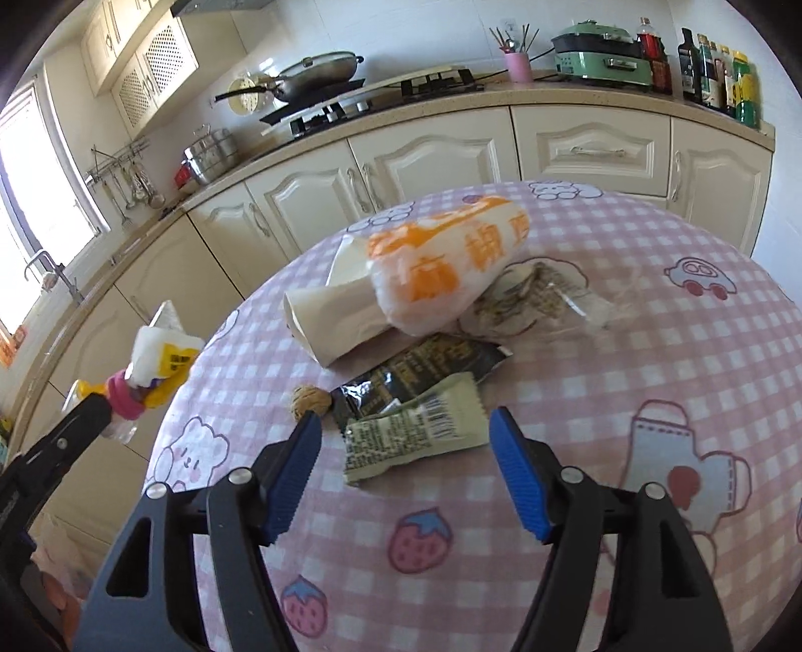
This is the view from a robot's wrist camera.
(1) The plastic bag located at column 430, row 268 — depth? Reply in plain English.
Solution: The camera is separated from the plastic bag located at column 430, row 268 by 13.5cm.
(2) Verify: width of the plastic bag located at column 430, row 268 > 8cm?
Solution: no
